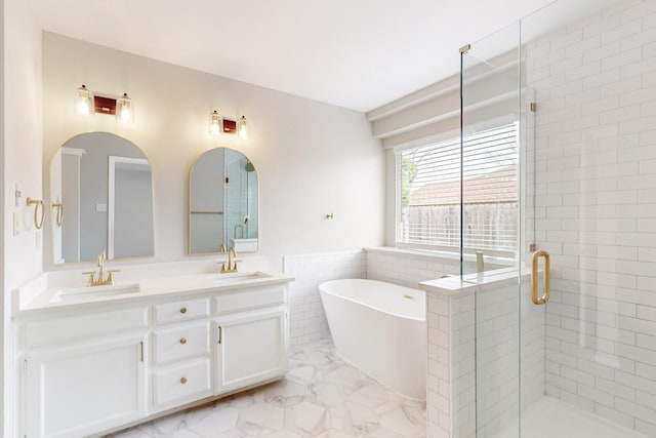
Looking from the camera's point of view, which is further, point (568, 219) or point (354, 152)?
point (354, 152)

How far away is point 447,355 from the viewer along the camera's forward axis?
162 centimetres

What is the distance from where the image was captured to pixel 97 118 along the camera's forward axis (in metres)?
2.37

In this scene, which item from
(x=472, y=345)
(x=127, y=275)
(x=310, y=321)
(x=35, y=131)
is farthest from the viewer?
(x=310, y=321)

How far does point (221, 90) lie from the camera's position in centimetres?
289

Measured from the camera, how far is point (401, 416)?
2.15 meters

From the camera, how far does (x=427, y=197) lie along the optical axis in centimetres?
361

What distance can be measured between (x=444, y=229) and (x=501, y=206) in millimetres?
1439

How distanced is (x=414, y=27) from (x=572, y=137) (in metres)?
1.27

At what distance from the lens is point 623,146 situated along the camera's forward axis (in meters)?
1.74

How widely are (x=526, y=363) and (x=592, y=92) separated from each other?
1694mm

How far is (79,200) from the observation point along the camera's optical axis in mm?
2311

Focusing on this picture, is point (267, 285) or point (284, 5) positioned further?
point (267, 285)

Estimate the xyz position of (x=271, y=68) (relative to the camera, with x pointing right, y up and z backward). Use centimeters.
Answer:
(-51, 135, -275)

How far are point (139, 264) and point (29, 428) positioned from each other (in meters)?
1.13

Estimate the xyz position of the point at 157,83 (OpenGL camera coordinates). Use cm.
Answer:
(-143, 113, -258)

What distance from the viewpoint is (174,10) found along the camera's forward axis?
1998 millimetres

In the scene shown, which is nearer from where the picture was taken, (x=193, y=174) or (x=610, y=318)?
(x=610, y=318)

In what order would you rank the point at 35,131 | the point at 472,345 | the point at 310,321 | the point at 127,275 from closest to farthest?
1. the point at 472,345
2. the point at 35,131
3. the point at 127,275
4. the point at 310,321

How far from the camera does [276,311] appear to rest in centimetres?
254

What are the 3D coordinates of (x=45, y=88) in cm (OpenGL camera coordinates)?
(-201, 93, -219)

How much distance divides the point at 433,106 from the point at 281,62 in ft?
5.31

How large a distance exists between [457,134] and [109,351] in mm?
3446
